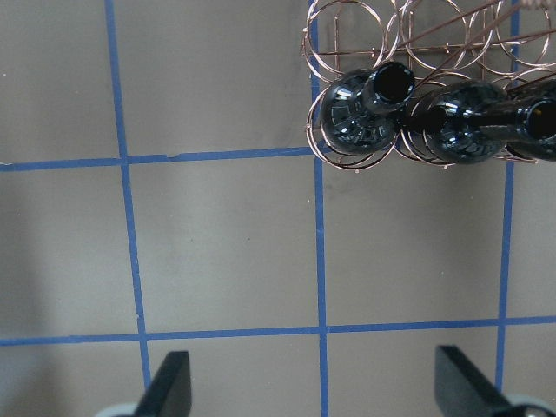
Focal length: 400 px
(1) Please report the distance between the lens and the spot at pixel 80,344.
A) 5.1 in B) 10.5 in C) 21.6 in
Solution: C
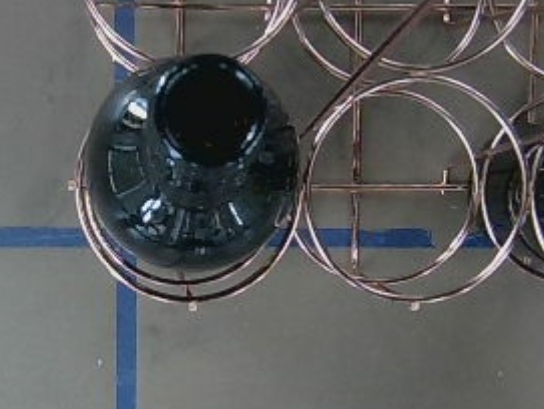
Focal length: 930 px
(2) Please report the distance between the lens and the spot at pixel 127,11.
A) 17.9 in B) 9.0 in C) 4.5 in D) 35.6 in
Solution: A
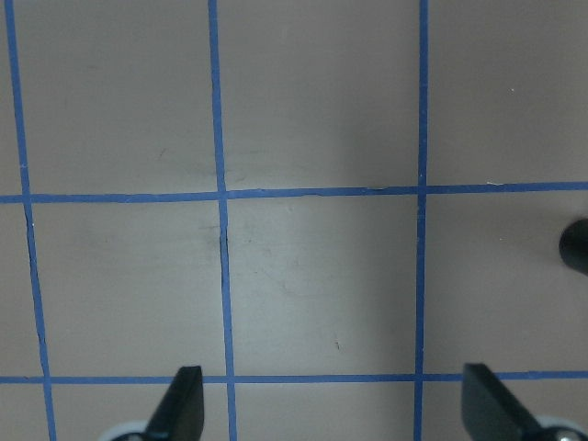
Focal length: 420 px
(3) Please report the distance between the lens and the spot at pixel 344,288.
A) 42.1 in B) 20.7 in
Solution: B
